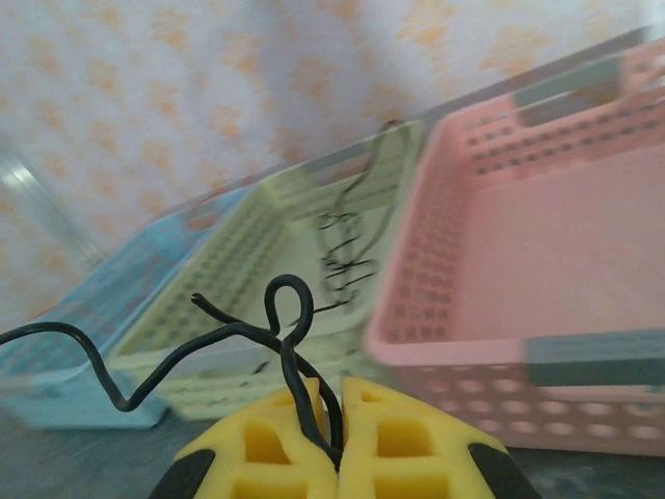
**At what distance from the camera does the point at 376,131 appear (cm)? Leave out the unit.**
49.7

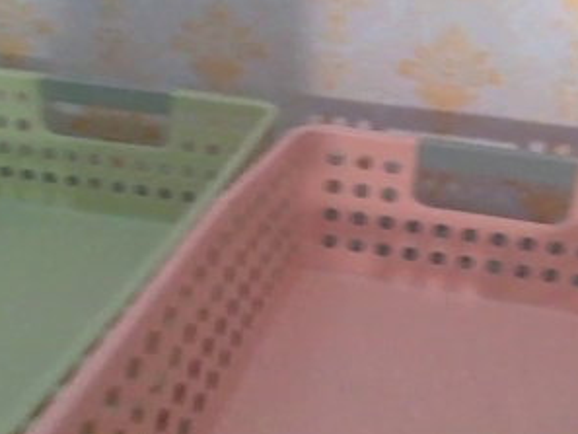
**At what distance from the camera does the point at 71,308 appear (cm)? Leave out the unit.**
37.7

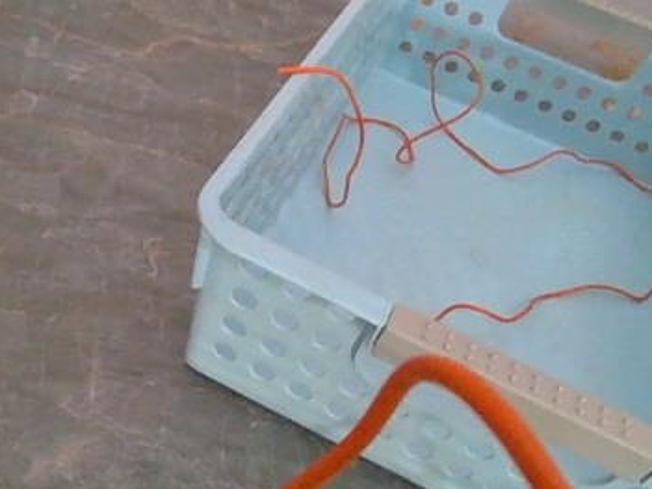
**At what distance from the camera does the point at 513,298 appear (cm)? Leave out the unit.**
35.4

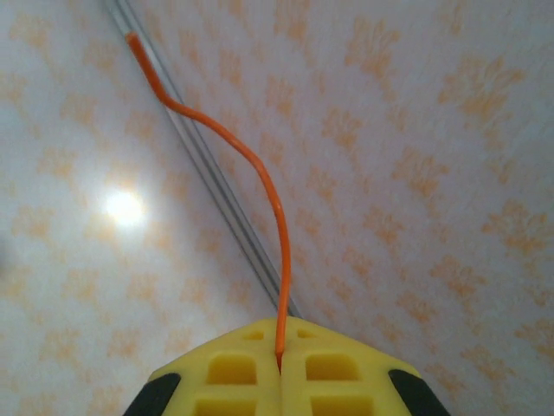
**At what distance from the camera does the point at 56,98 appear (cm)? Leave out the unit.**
51.9

